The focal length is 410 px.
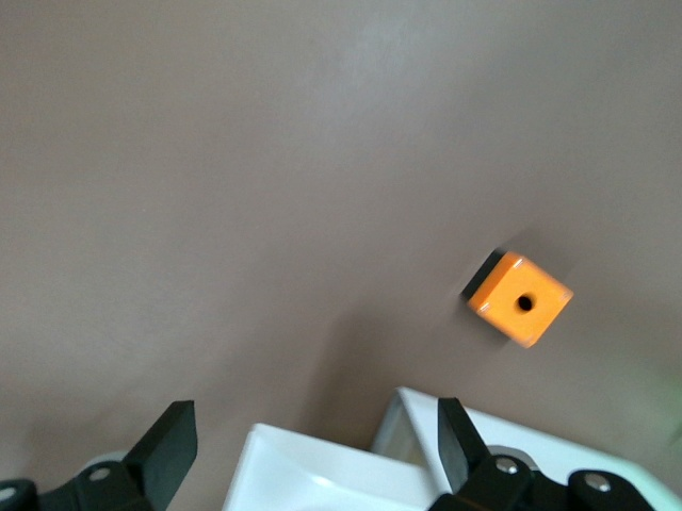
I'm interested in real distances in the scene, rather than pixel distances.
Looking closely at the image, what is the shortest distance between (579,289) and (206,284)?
459mm

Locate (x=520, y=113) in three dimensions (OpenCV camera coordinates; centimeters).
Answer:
(20.3, -16.5, 46.9)

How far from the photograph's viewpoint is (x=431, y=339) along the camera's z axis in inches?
20.30

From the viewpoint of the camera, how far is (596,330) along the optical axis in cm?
52.5

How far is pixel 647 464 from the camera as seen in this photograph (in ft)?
1.86

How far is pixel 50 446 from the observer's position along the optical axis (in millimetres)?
520

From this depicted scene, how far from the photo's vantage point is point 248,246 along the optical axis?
0.48m

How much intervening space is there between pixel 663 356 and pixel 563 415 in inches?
5.97

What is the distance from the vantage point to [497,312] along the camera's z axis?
0.45 meters

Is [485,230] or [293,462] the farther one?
[485,230]

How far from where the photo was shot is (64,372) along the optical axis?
19.74 inches

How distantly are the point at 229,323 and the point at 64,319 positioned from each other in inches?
7.74

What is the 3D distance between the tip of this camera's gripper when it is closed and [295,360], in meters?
0.36

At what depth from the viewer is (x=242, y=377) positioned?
1.687ft

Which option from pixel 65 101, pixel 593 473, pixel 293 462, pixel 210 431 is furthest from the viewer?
pixel 210 431

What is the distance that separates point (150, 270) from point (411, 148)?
336mm

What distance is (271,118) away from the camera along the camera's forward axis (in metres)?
0.46

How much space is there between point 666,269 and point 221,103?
1.889 ft

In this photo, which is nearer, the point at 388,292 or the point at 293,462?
the point at 293,462

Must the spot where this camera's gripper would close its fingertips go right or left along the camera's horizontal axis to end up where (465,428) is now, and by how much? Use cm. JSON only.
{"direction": "right", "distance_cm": 4.8}

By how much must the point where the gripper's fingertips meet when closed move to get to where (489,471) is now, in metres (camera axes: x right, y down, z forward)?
(0.048, -0.006, -0.061)

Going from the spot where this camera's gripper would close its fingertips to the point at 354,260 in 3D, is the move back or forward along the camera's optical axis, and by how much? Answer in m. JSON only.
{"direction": "forward", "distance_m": 0.329}

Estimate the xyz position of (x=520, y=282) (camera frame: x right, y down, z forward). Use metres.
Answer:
(0.191, 0.027, 0.443)

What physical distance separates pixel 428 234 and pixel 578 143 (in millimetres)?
203

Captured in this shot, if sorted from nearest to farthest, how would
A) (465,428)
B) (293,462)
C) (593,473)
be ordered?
1. (593,473)
2. (465,428)
3. (293,462)

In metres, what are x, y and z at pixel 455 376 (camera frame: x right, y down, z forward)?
(0.143, 0.153, 0.526)
